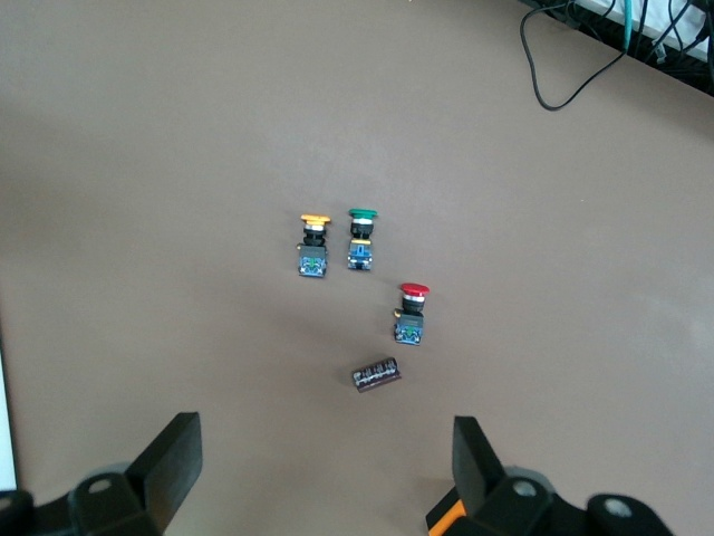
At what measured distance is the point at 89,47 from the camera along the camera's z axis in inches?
22.00

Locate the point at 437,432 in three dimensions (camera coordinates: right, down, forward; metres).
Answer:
(0.110, 0.230, 0.608)

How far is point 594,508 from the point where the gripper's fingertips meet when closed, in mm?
93

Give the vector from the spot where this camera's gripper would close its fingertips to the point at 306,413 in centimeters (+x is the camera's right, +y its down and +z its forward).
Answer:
(-6.4, 14.2, 44.1)

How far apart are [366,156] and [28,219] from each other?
0.464 m

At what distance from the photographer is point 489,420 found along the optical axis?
60.7cm

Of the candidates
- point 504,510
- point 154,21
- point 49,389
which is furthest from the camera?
point 49,389

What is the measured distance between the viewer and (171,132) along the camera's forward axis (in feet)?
1.868

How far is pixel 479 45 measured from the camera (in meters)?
0.562

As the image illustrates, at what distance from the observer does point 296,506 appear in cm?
61.5

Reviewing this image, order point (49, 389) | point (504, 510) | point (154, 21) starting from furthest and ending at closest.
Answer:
point (49, 389), point (154, 21), point (504, 510)

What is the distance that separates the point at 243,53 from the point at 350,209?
24.7 cm

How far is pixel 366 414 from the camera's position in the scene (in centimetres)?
60.5

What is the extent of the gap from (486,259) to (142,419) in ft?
1.737

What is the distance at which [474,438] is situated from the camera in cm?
12.9

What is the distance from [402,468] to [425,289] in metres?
0.262

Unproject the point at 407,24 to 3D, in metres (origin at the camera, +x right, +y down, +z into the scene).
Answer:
(0.062, -0.320, 0.559)

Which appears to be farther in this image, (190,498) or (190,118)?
(190,498)

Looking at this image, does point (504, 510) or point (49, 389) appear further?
point (49, 389)

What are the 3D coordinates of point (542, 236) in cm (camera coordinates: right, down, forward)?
(24.9, -4.6, 58.5)

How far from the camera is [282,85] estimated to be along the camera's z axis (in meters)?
0.565

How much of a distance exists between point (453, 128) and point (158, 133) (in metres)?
0.391

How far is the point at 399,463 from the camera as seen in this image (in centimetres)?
61.1

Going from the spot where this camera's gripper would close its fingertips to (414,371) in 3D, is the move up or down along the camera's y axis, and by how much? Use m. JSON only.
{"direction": "down", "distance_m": 0.081}

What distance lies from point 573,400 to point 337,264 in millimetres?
385

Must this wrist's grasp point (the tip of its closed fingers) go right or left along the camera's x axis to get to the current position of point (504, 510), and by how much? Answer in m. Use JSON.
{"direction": "right", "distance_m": 0.044}
